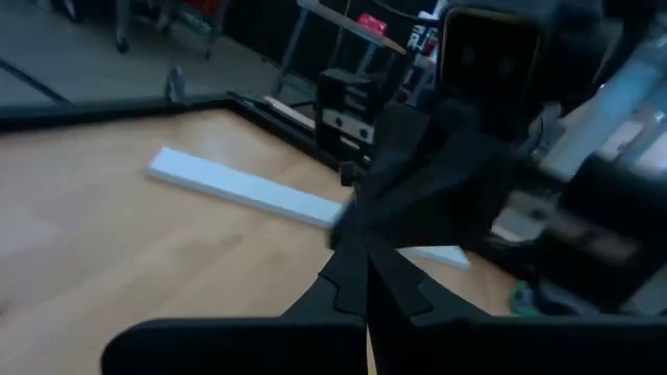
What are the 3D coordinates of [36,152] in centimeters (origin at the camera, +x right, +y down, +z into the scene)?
(-25.2, -3.2, 28.1)

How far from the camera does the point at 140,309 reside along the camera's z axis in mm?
207

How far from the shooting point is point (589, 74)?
0.493 ft

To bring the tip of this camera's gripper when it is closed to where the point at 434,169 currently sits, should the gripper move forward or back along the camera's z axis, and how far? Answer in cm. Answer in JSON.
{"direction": "forward", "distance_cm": 3.3}

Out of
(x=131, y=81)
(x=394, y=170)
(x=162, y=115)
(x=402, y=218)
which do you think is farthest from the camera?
(x=131, y=81)

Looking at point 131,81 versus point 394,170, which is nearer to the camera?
point 394,170

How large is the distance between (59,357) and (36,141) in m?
0.217

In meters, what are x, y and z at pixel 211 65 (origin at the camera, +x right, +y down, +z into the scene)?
(-1.235, -1.244, 3.329)

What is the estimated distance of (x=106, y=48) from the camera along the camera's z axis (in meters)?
2.535

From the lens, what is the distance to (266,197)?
14.30 inches

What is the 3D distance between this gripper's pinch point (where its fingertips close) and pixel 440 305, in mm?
49

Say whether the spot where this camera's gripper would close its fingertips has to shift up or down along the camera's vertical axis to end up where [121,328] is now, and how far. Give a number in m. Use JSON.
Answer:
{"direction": "down", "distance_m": 0.061}

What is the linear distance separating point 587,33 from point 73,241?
0.315 metres

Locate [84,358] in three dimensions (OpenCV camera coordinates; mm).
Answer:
(-130, 87, 173)

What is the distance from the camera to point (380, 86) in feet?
0.713

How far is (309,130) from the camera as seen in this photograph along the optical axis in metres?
0.591

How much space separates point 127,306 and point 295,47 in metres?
2.482

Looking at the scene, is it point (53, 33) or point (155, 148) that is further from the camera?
point (53, 33)

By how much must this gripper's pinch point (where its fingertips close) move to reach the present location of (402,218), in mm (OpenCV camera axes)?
(15, -9, 16)

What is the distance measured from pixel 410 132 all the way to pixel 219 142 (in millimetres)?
335

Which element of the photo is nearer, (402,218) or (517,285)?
(402,218)

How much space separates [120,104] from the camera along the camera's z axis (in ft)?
1.245

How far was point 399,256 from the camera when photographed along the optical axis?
0.087 m

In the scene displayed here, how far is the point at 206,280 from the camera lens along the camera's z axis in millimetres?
248

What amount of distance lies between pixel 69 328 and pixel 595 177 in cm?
27.6

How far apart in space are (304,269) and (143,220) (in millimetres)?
140

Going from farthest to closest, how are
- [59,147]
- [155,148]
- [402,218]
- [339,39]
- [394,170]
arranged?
[339,39] → [155,148] → [59,147] → [394,170] → [402,218]
